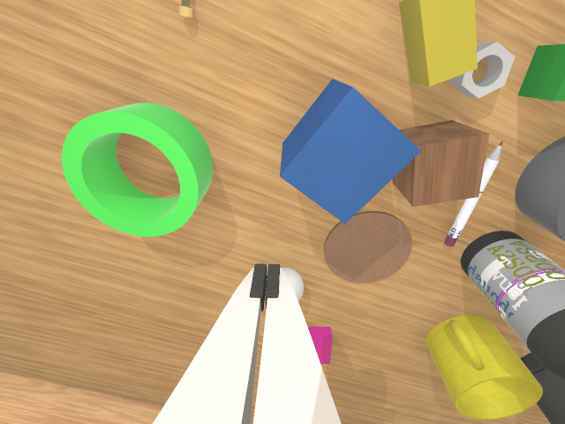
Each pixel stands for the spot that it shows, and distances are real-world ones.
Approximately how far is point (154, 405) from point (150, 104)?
1.637 feet

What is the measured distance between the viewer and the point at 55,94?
0.23 metres

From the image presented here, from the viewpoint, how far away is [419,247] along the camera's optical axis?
298 mm

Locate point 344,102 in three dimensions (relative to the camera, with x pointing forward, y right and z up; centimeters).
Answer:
(15.1, 3.4, 6.1)

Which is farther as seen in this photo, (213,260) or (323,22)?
(213,260)

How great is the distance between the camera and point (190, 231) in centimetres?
29.5

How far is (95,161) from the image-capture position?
22.7 centimetres

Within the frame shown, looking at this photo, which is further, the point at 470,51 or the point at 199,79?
the point at 199,79

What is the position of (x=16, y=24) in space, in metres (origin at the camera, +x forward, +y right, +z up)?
(0.207, -0.202, 0.142)

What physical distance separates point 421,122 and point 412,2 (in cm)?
9.0

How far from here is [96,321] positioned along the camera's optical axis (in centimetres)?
36.9

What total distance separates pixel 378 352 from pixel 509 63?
0.36 metres

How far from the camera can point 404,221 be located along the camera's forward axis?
0.28m

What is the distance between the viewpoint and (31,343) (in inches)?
15.56

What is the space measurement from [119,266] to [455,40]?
37.9 centimetres

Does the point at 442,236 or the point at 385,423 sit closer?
the point at 442,236

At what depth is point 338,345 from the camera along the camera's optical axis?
1.252 feet
